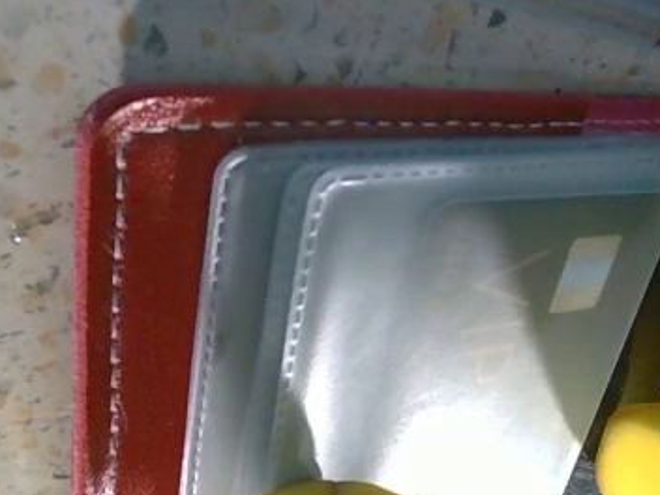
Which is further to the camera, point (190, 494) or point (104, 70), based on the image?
point (190, 494)

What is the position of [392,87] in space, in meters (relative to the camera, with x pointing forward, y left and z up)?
(0.076, -0.007, 0.017)

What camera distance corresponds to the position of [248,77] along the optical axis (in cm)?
6.8

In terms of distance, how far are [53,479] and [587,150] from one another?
0.071 m

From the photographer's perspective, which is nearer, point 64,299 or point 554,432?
point 64,299

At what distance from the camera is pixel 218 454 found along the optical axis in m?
0.081

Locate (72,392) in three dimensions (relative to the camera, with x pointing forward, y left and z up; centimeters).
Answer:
(7.7, 2.8, -1.6)

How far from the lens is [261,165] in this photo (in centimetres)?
6.5

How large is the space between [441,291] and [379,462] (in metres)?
0.025

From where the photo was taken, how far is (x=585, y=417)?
4.32 inches

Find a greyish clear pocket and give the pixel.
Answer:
(454, 345)

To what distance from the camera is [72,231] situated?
0.224 ft

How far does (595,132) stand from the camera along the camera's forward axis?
0.088m

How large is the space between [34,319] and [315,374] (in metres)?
0.029

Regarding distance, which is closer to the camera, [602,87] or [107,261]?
[107,261]

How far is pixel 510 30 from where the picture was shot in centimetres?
8.0

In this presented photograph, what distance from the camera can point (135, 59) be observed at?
0.206 feet

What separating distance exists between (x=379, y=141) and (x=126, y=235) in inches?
1.00
